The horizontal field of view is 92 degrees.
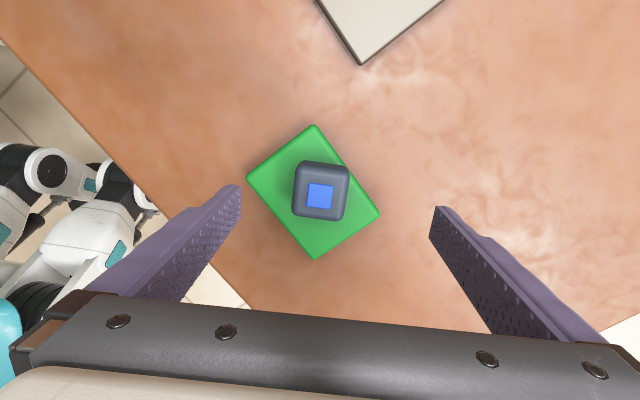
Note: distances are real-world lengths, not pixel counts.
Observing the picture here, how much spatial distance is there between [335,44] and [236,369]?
0.320m

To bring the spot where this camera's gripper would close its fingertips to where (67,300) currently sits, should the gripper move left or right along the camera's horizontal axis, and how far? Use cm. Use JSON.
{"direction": "left", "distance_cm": 8.2}

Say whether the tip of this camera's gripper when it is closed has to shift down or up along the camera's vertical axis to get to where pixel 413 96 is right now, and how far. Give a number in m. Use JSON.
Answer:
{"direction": "up", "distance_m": 0.118}

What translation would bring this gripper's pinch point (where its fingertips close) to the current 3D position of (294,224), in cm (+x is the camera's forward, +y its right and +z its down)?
(14.7, -4.0, 2.0)

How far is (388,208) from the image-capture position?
364 millimetres

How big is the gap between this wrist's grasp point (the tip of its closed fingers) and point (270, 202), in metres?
0.156

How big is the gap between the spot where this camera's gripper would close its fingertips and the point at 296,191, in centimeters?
10.4

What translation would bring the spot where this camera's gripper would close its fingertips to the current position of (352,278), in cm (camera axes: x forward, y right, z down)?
(18.6, 3.1, 9.2)

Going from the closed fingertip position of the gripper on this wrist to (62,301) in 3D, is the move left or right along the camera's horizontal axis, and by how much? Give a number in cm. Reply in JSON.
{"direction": "left", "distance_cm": 8.2}

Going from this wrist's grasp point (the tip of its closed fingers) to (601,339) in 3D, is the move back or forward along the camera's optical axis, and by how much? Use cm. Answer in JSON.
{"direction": "back", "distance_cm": 11.4}

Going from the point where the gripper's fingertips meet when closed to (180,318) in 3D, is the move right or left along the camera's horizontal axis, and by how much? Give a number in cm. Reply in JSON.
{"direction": "left", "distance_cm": 4.3}

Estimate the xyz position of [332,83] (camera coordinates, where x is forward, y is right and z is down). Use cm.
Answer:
(32.5, 1.3, -12.3)

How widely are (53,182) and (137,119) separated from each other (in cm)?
65.2

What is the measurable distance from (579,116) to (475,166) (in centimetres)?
11.4

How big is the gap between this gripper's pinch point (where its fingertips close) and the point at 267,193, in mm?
155

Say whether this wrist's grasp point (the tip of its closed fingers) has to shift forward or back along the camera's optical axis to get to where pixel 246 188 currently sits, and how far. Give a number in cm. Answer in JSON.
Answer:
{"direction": "forward", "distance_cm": 15.5}

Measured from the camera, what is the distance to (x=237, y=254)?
39.0cm

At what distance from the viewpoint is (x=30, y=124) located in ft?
3.793

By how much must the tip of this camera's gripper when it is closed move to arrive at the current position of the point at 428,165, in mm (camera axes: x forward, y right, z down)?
(139, 111, -47)

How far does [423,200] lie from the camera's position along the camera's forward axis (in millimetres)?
360
